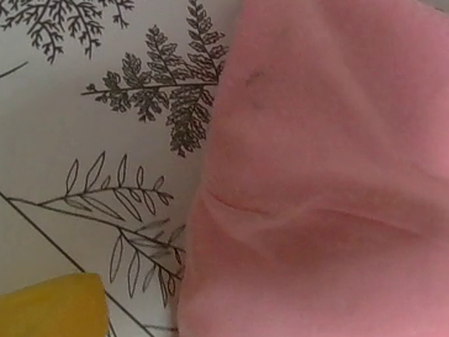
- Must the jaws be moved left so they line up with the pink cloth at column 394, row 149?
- no
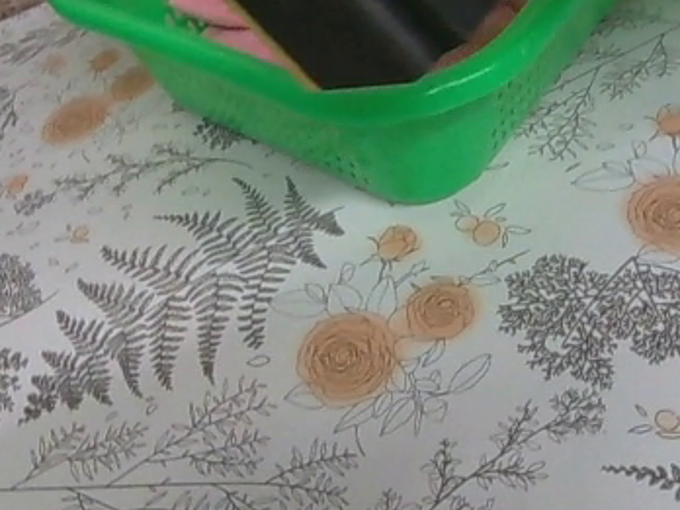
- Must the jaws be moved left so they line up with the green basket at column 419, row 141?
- no
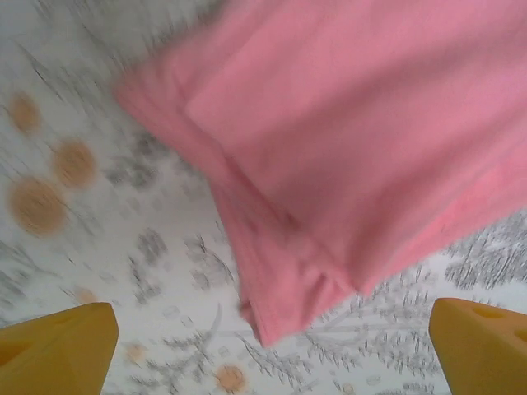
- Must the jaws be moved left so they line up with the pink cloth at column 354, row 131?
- no
